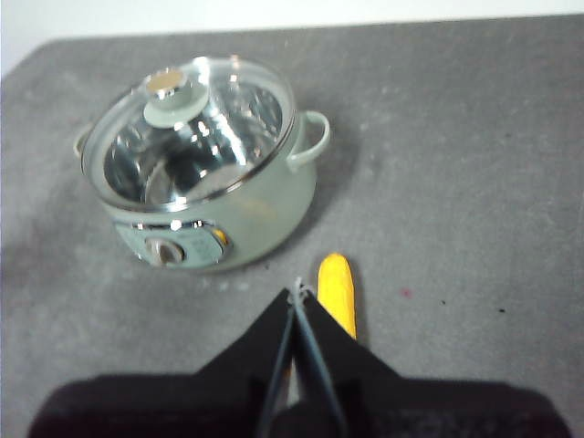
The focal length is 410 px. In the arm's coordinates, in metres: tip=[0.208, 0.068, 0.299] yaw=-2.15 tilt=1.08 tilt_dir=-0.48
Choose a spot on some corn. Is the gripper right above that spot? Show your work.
Corn: at (337, 292)
Where the gripper would land: below the picture
Error right in the picture ≈ -0.006 m
Error up in the picture ≈ 0.149 m
Picture right, in the arm's axes = (cos(yaw), sin(yaw)) = (cos(-2.15), sin(-2.15)) = (-0.547, -0.837)
Picture up, in the arm's axes = (-sin(yaw), cos(yaw)) = (0.837, -0.547)
Move = error right × picture right + error up × picture up = -0.006 × (-0.547, -0.837) + 0.149 × (0.837, -0.547) = (0.128, -0.076) m
Goal = tip + move = (0.208, 0.068) + (0.128, -0.076) = (0.336, -0.008) m
Length of the move = √(0.128² + (-0.076)²) = 0.149 m
Lined up (within 0.02 m)? 0.149 ≥ 0.02, so no
